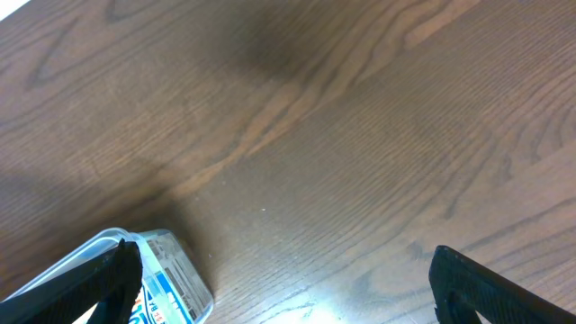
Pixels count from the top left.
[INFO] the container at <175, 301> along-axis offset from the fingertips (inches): 5
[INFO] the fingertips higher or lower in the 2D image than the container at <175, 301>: higher
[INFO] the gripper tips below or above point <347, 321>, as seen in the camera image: above
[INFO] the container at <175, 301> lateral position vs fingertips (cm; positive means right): -10
